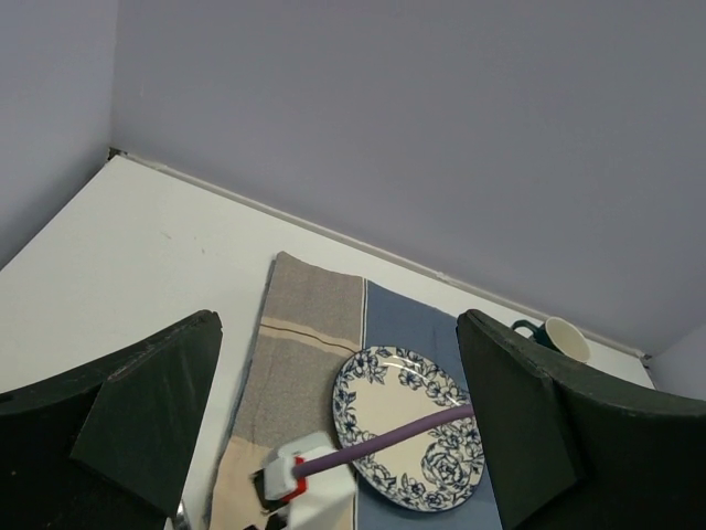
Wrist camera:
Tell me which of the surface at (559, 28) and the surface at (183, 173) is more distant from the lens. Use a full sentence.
When the surface at (559, 28) and the surface at (183, 173) are compared by camera distance, the farther is the surface at (183, 173).
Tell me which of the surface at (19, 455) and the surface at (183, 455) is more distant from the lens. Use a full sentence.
When the surface at (19, 455) and the surface at (183, 455) are compared by camera distance, the farther is the surface at (183, 455).
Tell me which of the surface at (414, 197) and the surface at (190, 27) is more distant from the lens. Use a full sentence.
When the surface at (414, 197) and the surface at (190, 27) are compared by camera distance, the farther is the surface at (414, 197).
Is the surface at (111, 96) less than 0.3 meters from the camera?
No
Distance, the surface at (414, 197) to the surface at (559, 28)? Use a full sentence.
A straight line from the surface at (414, 197) to the surface at (559, 28) would be 0.307 meters long.
